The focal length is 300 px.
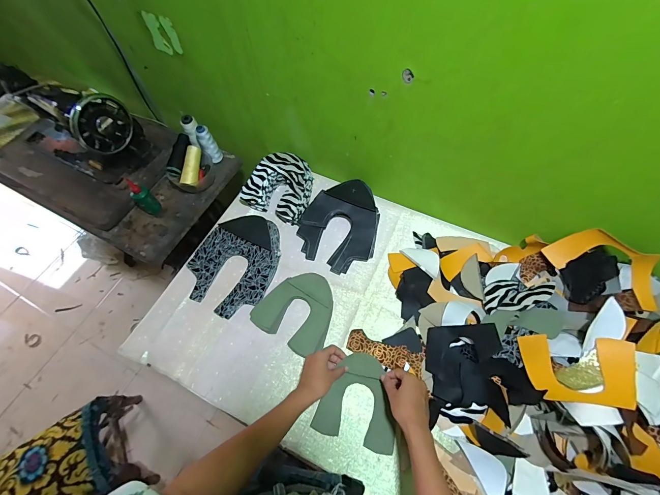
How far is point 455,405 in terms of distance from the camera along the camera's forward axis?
0.55 m

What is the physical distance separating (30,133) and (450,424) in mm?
1370

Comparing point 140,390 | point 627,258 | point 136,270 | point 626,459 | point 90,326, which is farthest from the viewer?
point 136,270

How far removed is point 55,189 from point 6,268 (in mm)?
1216

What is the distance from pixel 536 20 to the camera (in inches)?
14.61

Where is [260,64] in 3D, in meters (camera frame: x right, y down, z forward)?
(-0.144, -0.380, 0.622)

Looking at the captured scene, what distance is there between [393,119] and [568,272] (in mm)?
462

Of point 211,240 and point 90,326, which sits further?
point 90,326

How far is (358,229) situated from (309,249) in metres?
0.13

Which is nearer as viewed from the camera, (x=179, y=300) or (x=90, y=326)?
(x=179, y=300)

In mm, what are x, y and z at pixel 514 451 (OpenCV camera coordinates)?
(317, 350, 513)

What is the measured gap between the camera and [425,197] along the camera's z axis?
0.72m

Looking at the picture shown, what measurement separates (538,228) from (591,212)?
0.318 feet

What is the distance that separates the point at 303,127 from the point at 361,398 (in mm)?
612

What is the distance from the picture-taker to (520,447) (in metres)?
0.52

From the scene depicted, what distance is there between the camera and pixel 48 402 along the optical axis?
1246 millimetres

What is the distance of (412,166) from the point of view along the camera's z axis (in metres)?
0.66

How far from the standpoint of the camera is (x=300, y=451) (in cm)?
54.6

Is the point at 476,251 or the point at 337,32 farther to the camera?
the point at 476,251

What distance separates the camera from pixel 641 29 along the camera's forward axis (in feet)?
1.07

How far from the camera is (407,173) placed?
2.254ft

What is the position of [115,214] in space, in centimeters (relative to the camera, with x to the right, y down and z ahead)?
(-56.8, -8.8, 79.0)

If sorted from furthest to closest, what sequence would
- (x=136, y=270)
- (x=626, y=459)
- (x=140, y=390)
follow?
(x=136, y=270) > (x=140, y=390) > (x=626, y=459)
